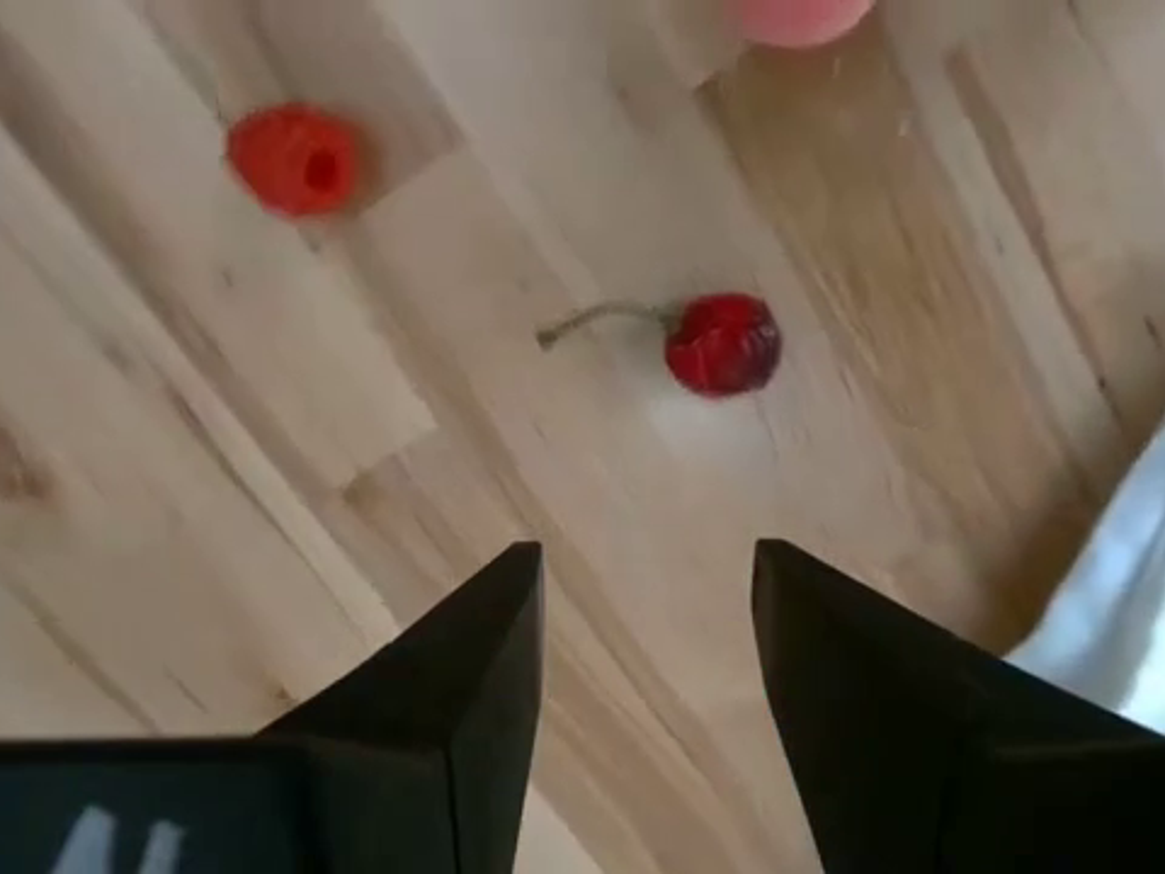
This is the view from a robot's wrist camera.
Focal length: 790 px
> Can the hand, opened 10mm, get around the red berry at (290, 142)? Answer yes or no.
No
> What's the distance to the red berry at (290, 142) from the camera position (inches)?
Approx. 6.1in
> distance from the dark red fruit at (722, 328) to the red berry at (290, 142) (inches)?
Approx. 3.7in
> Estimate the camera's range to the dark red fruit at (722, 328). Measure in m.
Approx. 0.163m
